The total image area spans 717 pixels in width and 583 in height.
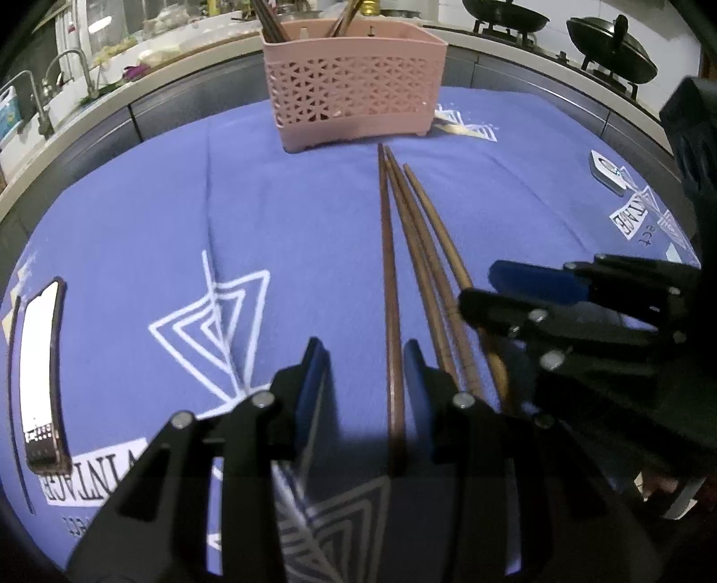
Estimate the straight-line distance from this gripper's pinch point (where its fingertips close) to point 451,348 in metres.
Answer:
0.044

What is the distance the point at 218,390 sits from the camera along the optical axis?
0.112m

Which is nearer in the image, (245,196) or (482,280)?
(482,280)

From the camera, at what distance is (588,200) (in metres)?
0.215

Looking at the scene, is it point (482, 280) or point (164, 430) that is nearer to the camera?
point (164, 430)

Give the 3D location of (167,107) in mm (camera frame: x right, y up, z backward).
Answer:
(-432, 392, -401)

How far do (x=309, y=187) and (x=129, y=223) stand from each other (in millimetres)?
167

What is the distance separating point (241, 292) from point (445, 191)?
0.520ft

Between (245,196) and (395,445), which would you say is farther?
(245,196)

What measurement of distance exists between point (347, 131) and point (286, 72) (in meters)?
0.080

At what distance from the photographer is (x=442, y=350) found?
12.5 cm

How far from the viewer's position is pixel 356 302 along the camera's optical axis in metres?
0.142

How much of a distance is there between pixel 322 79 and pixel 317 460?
24.9 centimetres

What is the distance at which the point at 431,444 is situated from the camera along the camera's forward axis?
0.069 meters

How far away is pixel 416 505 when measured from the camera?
0.295 feet

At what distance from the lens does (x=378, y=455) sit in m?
0.103

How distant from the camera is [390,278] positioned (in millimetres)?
150

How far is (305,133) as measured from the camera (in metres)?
0.210

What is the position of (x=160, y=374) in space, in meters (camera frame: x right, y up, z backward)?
(-0.107, -0.048, -0.112)

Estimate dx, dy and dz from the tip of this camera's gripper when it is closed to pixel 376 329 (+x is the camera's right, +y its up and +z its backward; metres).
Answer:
(0.007, 0.013, -0.004)

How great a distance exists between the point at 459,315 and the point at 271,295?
0.099 m

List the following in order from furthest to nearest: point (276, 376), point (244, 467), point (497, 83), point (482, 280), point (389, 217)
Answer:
point (497, 83)
point (389, 217)
point (482, 280)
point (276, 376)
point (244, 467)

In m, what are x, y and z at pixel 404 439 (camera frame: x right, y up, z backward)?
(0.018, -0.067, -0.106)

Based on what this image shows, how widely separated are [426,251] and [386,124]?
14.8 centimetres

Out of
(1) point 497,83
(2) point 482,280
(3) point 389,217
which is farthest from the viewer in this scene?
(1) point 497,83

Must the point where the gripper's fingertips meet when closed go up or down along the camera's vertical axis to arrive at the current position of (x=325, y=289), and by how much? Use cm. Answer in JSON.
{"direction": "up", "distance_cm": 3.2}

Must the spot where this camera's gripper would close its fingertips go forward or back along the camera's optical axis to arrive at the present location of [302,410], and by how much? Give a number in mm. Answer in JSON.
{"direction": "back", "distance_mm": 53}
